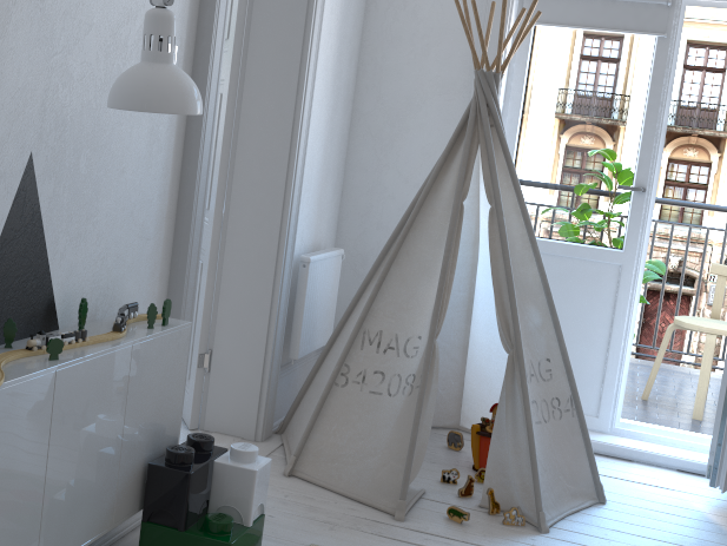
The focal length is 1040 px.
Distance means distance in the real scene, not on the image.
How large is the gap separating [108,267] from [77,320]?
0.18 meters

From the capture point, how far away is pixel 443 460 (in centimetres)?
394

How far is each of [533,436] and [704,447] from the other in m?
1.30

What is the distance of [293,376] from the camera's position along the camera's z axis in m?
4.20

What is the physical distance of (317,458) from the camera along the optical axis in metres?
3.53

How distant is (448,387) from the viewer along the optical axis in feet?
14.1

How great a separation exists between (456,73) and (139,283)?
6.70ft

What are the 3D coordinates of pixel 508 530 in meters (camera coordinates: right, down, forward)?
(0.45, 0.80, 3.32)

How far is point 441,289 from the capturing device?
3.45 metres

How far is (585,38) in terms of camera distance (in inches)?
171

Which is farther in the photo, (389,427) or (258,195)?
(258,195)

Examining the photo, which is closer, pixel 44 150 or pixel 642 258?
pixel 44 150

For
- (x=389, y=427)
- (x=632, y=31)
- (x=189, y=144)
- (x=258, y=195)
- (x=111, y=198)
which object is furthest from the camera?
(x=632, y=31)

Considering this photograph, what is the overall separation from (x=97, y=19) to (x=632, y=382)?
13.6 feet

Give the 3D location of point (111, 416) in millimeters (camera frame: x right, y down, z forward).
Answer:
(-572, 326, 2355)

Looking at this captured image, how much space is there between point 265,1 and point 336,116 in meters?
0.71

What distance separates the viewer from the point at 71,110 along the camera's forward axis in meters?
2.31

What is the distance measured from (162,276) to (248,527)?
0.74m

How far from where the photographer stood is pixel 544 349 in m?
3.66

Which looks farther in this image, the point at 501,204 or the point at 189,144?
the point at 501,204

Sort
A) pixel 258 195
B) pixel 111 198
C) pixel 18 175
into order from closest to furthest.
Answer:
pixel 18 175, pixel 111 198, pixel 258 195

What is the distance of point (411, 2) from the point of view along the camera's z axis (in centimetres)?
437

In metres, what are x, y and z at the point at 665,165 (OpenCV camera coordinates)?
(7.31, -2.61, 25.63)
